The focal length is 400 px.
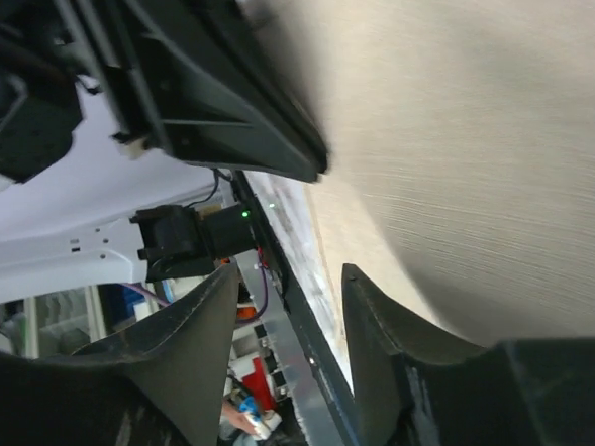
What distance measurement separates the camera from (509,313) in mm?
118

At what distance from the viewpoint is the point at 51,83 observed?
238 millimetres

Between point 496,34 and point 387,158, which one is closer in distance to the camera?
point 496,34

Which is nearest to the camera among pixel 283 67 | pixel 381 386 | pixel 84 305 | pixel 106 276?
pixel 381 386

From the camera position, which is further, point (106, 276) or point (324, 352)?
point (106, 276)

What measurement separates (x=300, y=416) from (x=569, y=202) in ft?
2.753

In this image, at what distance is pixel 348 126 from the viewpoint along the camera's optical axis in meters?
0.178

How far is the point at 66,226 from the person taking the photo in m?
0.756

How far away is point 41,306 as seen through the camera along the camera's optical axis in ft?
7.704

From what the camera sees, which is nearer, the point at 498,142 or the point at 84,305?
the point at 498,142

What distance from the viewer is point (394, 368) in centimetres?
6.2

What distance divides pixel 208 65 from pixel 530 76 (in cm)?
12.2

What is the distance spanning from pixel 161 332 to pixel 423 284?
112 millimetres

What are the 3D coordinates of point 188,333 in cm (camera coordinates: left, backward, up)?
(2.3, -8.5, -2.4)

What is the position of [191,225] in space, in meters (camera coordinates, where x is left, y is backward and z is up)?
(0.127, -0.478, -0.003)

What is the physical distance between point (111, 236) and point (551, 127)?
1.442ft

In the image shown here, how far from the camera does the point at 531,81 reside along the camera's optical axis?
0.283ft

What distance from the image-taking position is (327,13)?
158mm

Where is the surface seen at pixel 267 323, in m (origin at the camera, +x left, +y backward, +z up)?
(0.063, -0.836, -0.211)

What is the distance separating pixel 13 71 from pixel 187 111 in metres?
0.115

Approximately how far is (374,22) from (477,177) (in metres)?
0.063

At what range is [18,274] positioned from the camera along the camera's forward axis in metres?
0.393

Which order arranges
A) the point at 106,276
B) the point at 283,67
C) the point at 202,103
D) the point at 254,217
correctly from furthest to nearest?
the point at 254,217
the point at 106,276
the point at 283,67
the point at 202,103
